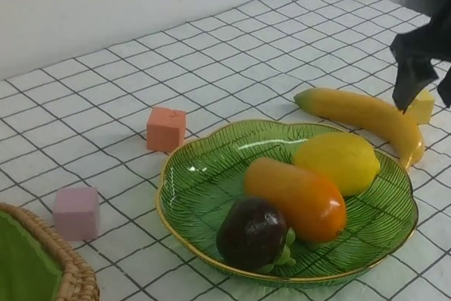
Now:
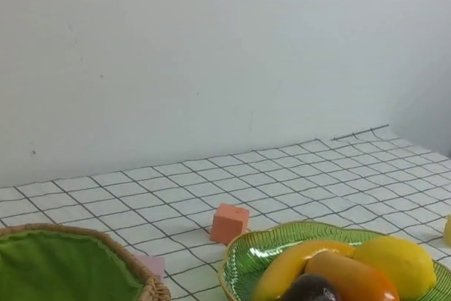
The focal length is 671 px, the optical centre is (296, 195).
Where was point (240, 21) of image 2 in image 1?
out of view
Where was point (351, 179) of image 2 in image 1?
[296, 48]
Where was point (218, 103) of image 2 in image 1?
out of view
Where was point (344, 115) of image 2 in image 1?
out of view
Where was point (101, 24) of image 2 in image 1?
out of view
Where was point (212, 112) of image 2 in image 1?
out of view
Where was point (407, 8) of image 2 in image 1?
out of view
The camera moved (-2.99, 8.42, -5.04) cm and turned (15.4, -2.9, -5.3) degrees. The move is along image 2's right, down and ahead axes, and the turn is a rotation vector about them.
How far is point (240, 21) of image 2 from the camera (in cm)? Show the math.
Match in image 1: out of view, so can't triangulate
Depth by eye ~ 103.0 cm
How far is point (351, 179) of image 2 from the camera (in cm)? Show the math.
Match in image 1: (296, 48)
Lens distortion: small
Corrected for the turn = (296, 48) rotated by (-15.4, 2.9, 5.3) degrees = (335, 233)
Disparity in y = 233 - 179 = 54 px
Pixels from centre = 233 - 195 = 38 px
Depth = (focal length * move down - pixels from centre * move ahead) / disparity = (671 * 8.42 - 38 * (-5.04)) / 54 = (5649.82 - (-191.52)) / 54 = 5841.34 / 54 = 108.2 cm
